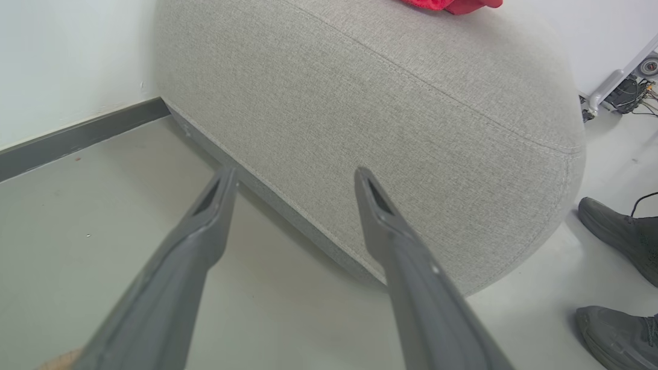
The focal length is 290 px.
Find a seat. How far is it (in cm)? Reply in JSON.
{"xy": [388, 117], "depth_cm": 26.8}
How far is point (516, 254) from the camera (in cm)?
26.8
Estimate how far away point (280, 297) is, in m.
0.402
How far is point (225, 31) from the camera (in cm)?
32.9
